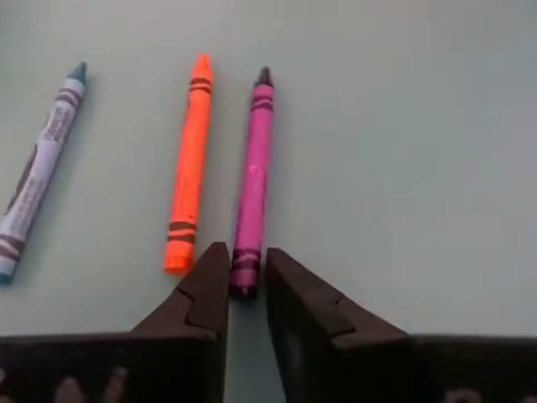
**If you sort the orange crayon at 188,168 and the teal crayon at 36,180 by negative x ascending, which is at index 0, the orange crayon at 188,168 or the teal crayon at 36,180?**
The orange crayon

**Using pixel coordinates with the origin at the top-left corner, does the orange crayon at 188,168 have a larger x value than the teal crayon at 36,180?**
Yes

